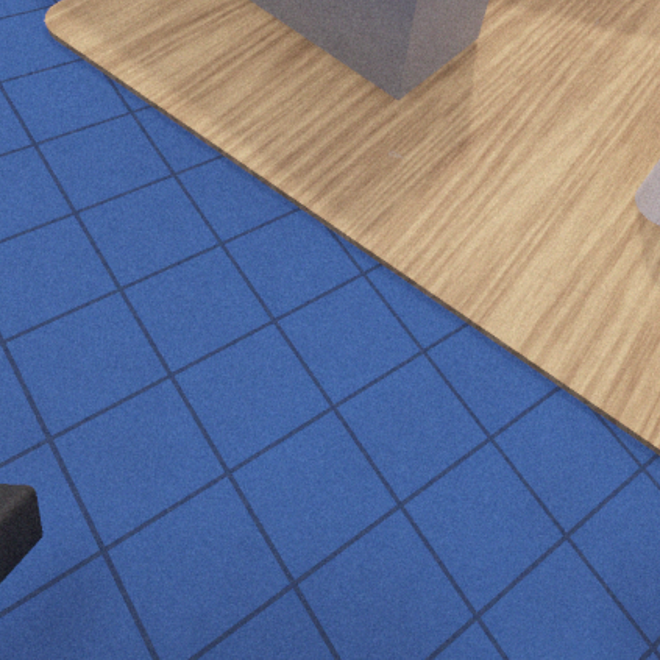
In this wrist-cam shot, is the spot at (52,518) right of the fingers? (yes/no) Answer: No.
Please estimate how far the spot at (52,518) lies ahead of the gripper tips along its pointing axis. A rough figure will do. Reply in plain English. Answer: The gripper's remaining advance to be level with the spot at (52,518) is 3 cm.
